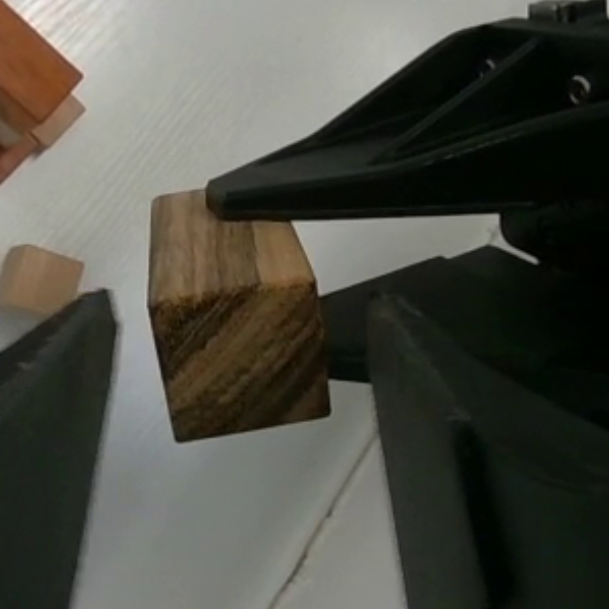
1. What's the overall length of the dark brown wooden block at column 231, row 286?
4.2 cm
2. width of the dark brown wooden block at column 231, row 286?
2.9 cm
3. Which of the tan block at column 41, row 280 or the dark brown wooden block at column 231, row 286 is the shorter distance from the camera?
the dark brown wooden block
